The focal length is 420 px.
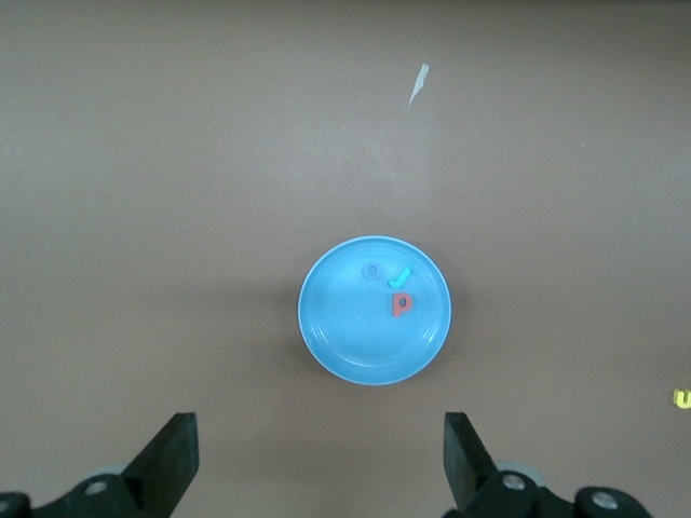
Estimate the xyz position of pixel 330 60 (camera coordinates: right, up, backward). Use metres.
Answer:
(-0.023, 0.255, -0.524)

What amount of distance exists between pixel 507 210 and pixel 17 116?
0.646 meters

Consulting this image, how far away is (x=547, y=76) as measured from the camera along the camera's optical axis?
1.725 ft

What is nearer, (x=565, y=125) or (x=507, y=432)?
(x=565, y=125)

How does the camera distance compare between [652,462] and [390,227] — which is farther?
[652,462]

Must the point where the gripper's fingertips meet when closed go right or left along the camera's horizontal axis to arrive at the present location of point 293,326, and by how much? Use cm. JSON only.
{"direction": "left", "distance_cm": 6.5}

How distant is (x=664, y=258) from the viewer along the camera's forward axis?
554mm

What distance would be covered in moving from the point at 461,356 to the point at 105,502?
52.4 cm

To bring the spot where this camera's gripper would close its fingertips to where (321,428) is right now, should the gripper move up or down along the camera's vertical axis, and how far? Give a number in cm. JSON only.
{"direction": "down", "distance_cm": 17.0}

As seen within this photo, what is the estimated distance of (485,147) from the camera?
0.537 metres

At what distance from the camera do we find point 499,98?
52.9 centimetres

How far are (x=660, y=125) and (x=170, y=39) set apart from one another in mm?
634

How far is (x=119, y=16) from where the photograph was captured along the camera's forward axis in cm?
51.8

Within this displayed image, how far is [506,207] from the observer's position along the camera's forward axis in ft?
1.793

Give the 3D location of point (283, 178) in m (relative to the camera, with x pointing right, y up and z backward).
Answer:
(-0.085, 0.110, -0.543)

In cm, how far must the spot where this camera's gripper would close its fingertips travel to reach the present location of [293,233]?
40.5

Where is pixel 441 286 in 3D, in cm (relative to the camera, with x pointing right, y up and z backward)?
(11.8, -2.9, -53.8)

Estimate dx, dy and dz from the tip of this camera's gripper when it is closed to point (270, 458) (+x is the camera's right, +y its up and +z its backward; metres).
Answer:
(-0.101, -0.214, -0.426)

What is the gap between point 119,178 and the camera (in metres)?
0.543

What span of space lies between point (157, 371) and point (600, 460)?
637mm

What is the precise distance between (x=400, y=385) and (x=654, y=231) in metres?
0.397

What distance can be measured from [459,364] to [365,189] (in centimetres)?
27.0

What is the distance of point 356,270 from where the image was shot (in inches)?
21.68

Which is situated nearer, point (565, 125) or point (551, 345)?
point (565, 125)

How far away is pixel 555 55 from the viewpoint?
0.523 metres
